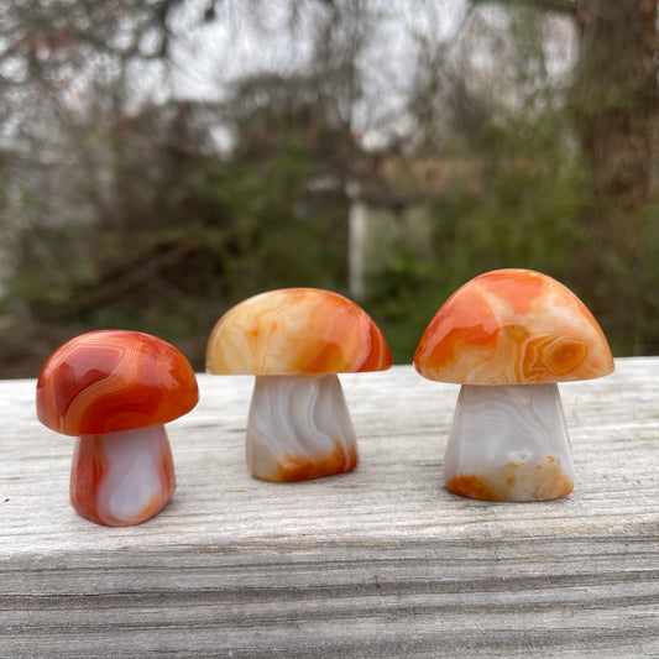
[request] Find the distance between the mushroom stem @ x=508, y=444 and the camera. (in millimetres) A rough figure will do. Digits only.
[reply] 216
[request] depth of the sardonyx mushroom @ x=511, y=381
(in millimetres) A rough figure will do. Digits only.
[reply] 201
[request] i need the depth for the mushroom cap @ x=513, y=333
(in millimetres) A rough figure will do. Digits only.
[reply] 203
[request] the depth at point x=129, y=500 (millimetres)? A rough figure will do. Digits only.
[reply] 212
